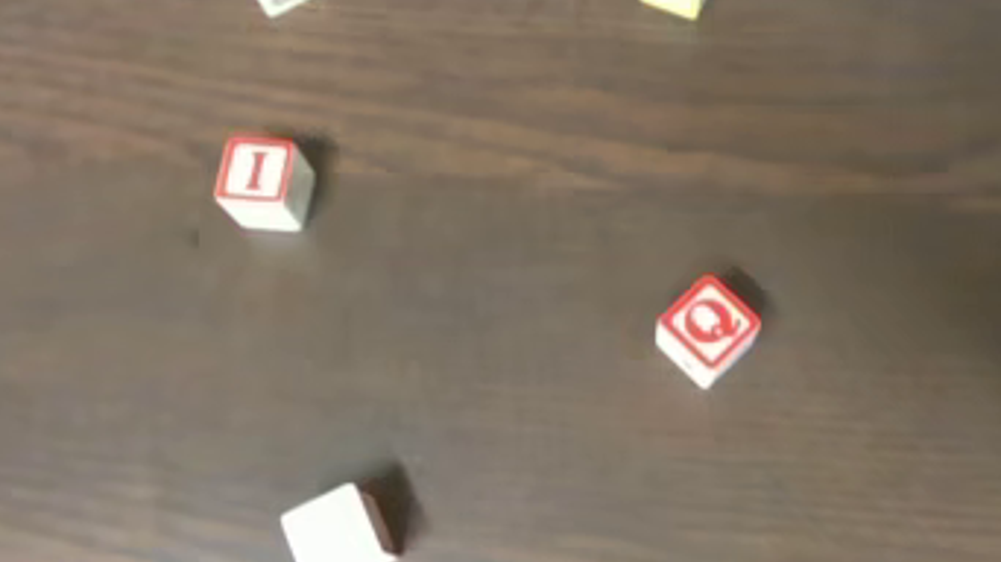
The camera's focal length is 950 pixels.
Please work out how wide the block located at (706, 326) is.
About 1.4 in.

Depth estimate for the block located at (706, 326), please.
About 14.8 in.

